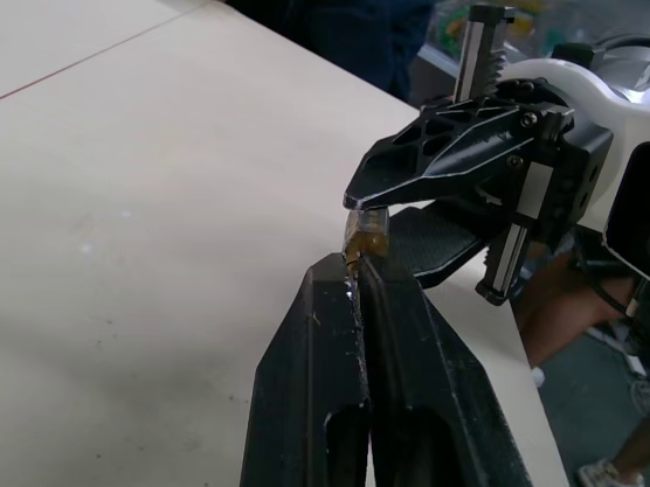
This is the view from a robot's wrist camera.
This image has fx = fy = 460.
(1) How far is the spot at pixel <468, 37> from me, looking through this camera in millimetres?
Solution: 149
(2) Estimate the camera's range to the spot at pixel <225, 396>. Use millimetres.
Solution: 183
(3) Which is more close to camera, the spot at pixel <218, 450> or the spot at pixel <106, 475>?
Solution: spot at pixel <106, 475>
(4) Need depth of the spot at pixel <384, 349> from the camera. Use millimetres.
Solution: 67
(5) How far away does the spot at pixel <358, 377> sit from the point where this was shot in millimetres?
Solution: 62
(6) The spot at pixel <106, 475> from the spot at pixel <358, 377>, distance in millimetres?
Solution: 123
